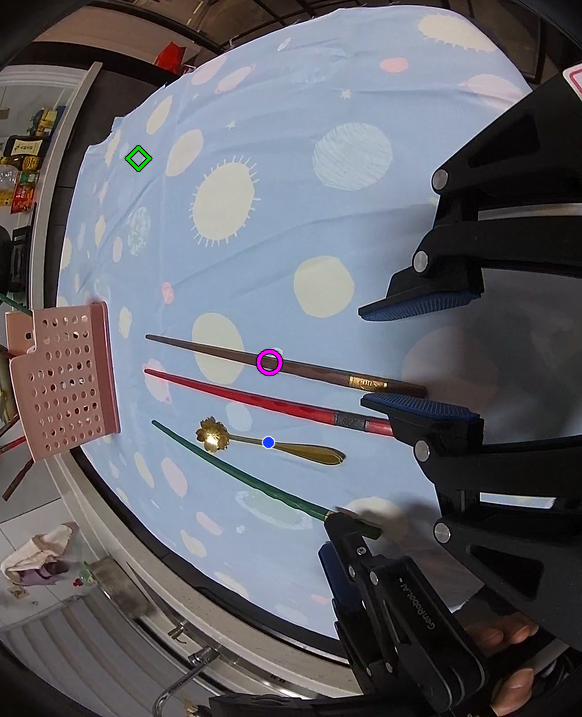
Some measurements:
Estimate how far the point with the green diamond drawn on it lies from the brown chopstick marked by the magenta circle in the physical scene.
294 mm
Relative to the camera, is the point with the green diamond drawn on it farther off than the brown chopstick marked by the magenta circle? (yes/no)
yes
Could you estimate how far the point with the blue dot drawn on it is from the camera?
185 mm
